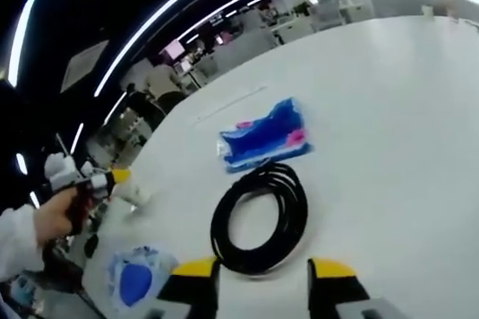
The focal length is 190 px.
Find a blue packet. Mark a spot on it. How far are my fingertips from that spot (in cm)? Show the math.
Where the fingertips would meet: at (277, 254), depth: about 12.8 cm
Blue packet: at (266, 135), depth: about 25.9 cm
Ahead = object depth - fingertip depth = 25.9 - 12.8 = 13.1 cm
Right of the fingertips: about -0.5 cm
Down from the fingertips: about -11.4 cm
Total distance = sqrt(ahead^2 + right^2 + down^2) = sqrt(13.1^2 + (-0.5)^2 + (-11.4)^2) = 17.4 cm
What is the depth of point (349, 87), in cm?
26.6
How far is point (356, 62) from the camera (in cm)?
31.6
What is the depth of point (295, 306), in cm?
11.8
